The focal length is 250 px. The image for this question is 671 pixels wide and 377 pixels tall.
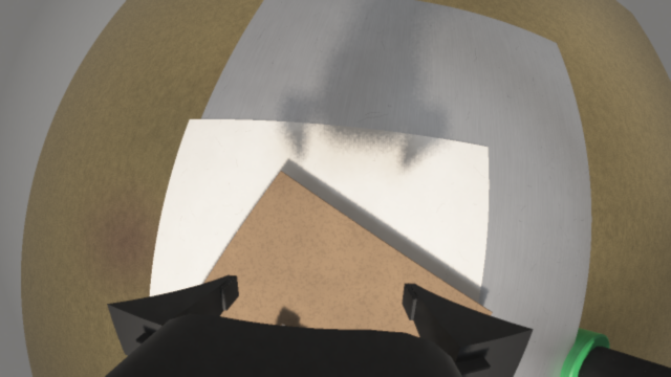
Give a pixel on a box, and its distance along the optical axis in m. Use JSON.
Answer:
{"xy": [320, 267], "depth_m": 0.221}

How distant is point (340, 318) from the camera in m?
0.207

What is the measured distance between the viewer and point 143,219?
1252 millimetres

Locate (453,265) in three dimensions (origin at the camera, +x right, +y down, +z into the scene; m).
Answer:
(0.118, 0.077, 0.226)

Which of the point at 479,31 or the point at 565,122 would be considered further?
the point at 479,31

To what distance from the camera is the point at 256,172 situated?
0.276m

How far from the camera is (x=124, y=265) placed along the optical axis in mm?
1195

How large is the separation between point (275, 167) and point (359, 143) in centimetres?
9.5

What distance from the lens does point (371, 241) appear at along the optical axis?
22.1cm

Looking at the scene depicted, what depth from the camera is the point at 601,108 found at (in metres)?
1.070

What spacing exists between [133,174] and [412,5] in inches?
72.25

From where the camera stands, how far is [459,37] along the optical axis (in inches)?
11.70

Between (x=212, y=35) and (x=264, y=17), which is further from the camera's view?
(x=212, y=35)

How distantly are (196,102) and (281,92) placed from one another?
1.454 m

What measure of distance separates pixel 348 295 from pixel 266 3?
47.8cm

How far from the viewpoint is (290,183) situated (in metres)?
0.243

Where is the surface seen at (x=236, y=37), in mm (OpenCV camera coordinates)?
(-726, -1110, 1526)

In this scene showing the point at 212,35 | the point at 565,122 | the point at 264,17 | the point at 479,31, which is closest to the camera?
the point at 565,122
